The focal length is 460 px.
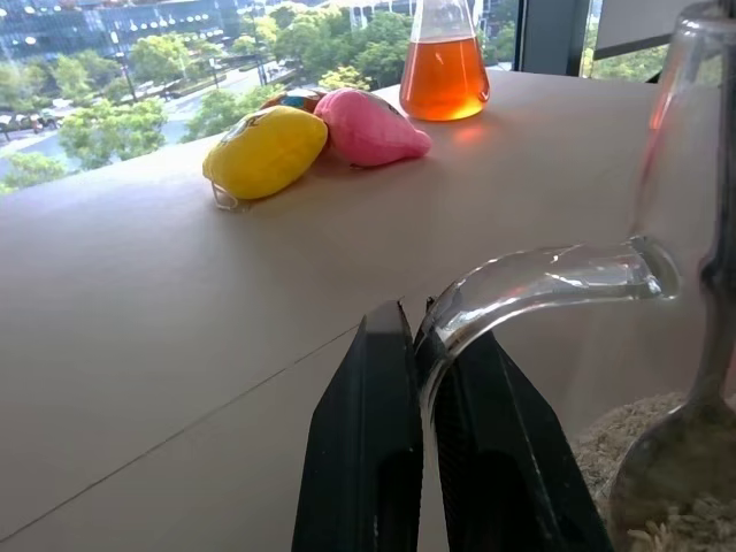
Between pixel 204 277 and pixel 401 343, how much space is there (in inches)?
8.78

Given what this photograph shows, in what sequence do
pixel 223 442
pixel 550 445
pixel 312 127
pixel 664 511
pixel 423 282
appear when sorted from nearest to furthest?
pixel 550 445
pixel 664 511
pixel 223 442
pixel 423 282
pixel 312 127

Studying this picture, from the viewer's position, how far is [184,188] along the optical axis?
0.40 m

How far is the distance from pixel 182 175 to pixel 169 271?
0.604 feet

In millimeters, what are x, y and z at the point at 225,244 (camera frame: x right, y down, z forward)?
(-97, -22, 306)

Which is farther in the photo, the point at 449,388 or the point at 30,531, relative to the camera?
the point at 30,531

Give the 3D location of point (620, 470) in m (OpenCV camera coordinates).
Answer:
(0.071, 0.055, 0.130)

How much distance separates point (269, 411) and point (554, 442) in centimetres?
13.2

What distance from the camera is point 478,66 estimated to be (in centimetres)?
47.1

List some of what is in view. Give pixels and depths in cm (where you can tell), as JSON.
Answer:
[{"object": "pale oatmeal", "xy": [598, 443], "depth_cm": 14.0}, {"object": "spoon", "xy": [677, 443]}]

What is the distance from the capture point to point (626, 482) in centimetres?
12.7

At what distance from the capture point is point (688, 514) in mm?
118

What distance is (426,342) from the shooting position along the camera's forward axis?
81 mm

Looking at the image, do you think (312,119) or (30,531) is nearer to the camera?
(30,531)

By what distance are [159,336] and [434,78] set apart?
14.50 inches

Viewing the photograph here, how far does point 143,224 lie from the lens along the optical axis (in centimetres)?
34.9

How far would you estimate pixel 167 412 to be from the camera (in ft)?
0.59

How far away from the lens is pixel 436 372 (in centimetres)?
7.6
